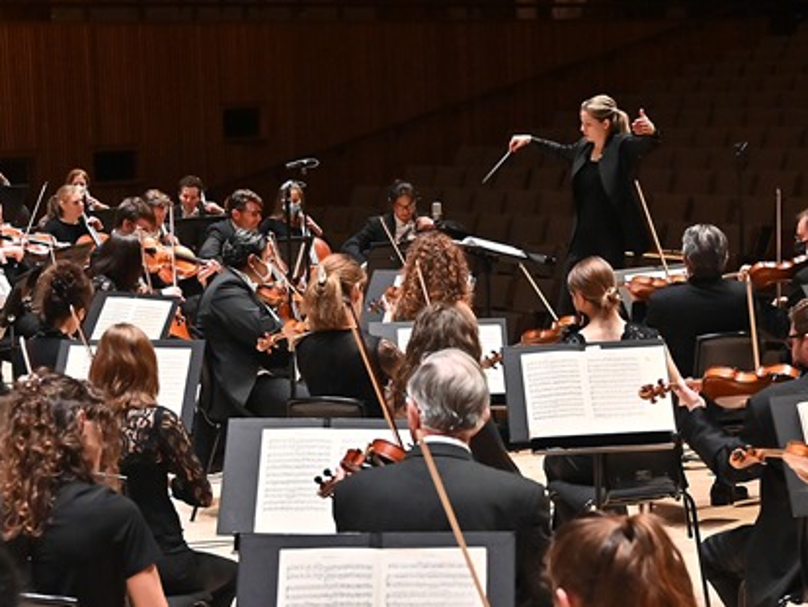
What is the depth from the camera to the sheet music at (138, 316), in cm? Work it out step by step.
Edges: (92, 317), (172, 317)
Physical span across the view ≈ 33.6 cm
Span in pixels = 172 − 92 = 80 px
Focal length ≈ 1700 px
Depth = focal length × physical span / span in pixels = 1700 × 33.6 / 80 = 714.0 cm
